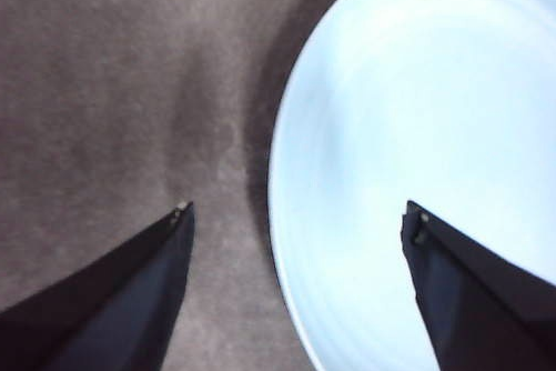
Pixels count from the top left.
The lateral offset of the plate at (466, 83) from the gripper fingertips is 7 centimetres right.
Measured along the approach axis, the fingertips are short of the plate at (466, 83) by 10 centimetres.
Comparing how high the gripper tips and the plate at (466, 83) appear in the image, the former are lower.
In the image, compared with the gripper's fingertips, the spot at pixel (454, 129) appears higher.
